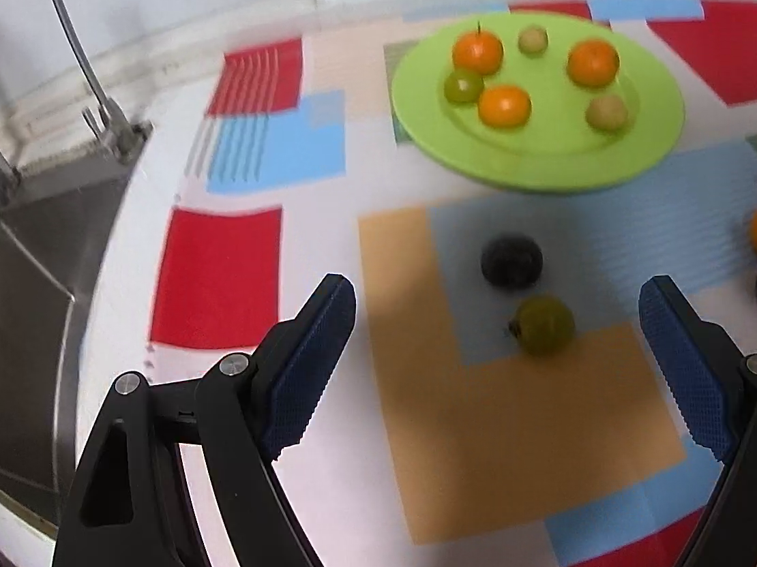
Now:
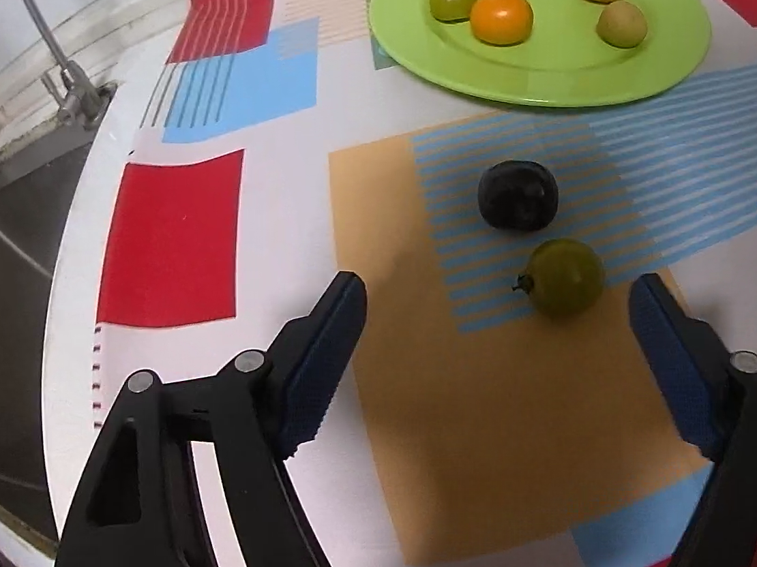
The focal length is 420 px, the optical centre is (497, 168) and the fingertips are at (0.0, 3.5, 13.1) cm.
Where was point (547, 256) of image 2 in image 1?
[532, 310]
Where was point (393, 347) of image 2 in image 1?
[409, 375]
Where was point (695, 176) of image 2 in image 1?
[660, 246]
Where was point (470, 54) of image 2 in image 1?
[476, 138]
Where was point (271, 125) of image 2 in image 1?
[306, 188]
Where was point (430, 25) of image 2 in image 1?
[443, 108]
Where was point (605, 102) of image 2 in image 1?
[587, 185]
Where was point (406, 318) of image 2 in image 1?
[420, 354]
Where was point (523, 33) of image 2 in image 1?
[522, 120]
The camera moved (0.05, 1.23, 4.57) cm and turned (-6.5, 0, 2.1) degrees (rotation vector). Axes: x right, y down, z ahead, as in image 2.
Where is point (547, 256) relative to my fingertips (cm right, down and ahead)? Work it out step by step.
Match in image 1: (532, 310)
Lens distortion: small
Corrected for the turn = (532, 310) rotated by (6.5, 0, -2.1) degrees = (535, 257)
Shift in x = 535 − 547 = -12 px
Pixels from centre = 535 − 497 = 38 px
Depth = (focal length × move right − pixels from centre × move ahead) / shift = (420 × 0.05 − 38 × 4.57) / (-12) = (21 − 173.66) / (-12) = -152.66 / (-12) = 12.7 cm
Right of the camera = (x − centre x) × depth / focal length = (547 − 497) × 12.7 / 420 = 1.5 cm
Down from the camera = (y − centre y) × depth / focal length = (256 − 168) × 12.7 / 420 = 2.7 cm
Offset = (right, down, depth) − fingertips = (1.5, 2.7, 12.7) − (0.0, 3.5, 13.1) = (1.5, -0.8, -0.4) cm
Between the fingers? yes
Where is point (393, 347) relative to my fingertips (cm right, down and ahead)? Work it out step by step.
Match in image 1: (409, 375)
Lens distortion: large, but it mostly cancels out here
Corrected for the turn = (409, 375) rotated by (6.5, 0, -2.1) degrees = (420, 322)
Shift in x = 420 − 393 = 27 px
Pixels from centre = 420 − 497 = -77 px
Depth = (focal length × move right − pixels from centre × move ahead) / shift = (420 × 0.05 − (-77) × 4.57) / 27 = (21 − (-351.89)) / 27 = 372.89 / 27 = 13.8 cm
Right of the camera ≈ -3.7 cm
Down from the camera ≈ 6.5 cm
Offset = (right, down, depth) − fingertips = (-3.7, 6.5, 13.8) − (0.0, 3.5, 13.1) = (-3.7, 3.0, 0.7) cm
Between the fingers? no
